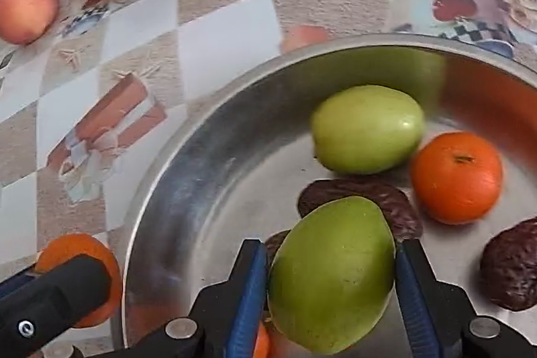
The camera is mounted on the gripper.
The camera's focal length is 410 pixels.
[request] Poking the dark wrinkled date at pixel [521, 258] so it moves toward the image's vertical centre line: right or left side?
[reply] right
[request] Suppose the dark wrinkled date is centered in the frame; which way should the camera turn to center the green pear-shaped fruit at pixel [330, 279] instead, left or right?
[reply] left
